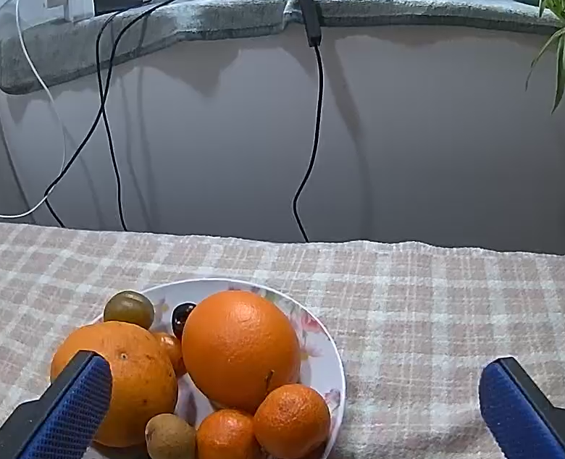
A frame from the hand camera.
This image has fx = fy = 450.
Q: what depth is the spot at pixel (22,398) at
A: The depth is 0.264 metres.
Q: Depth to the spot at pixel (295,25), please.
A: About 0.426 metres from the camera.
Q: What is the distance between the camera and the spot at pixel (563,322)?
A: The depth is 0.282 metres.
Q: The spot at pixel (293,337) and the spot at pixel (526,98): which is further from the camera?
A: The farther one is the spot at pixel (526,98).
Q: Is the gap between the camera and the spot at pixel (155,457) smaller than 0.099 metres?
A: no
Q: does the spot at pixel (534,19) sit further than 0.8 metres away from the lens
A: no
